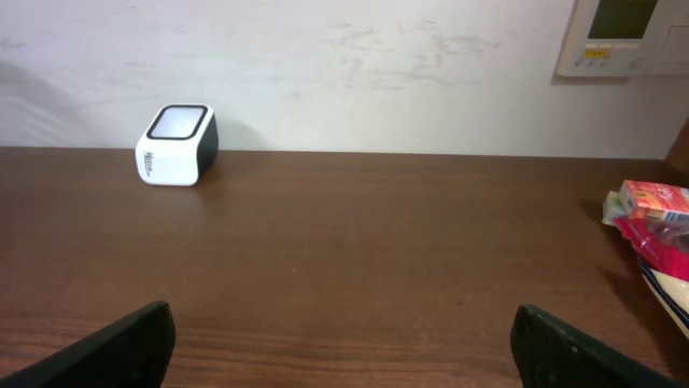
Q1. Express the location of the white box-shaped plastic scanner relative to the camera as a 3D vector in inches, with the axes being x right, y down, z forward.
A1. -9.1, -2.8, 19.4

